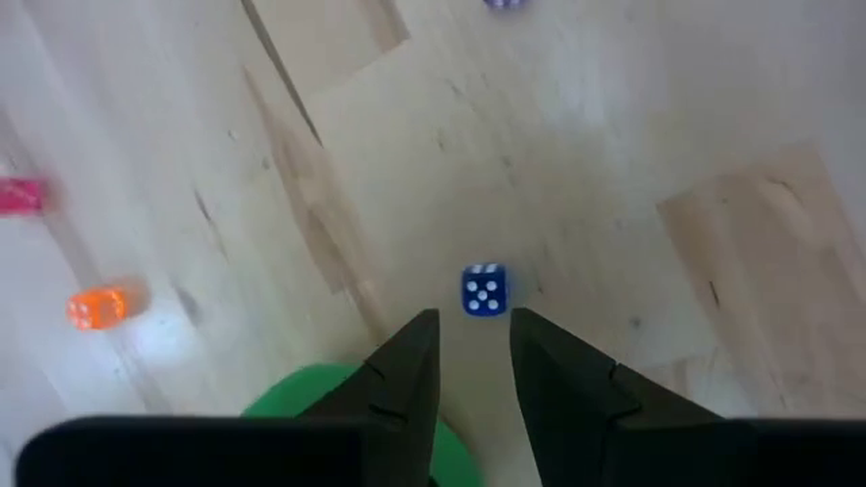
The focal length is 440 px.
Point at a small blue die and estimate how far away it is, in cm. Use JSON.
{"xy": [485, 277], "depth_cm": 14.1}
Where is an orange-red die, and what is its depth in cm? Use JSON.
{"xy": [98, 306], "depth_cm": 17.6}
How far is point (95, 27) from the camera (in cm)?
16.6
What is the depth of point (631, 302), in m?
0.137
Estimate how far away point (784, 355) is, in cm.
12.9
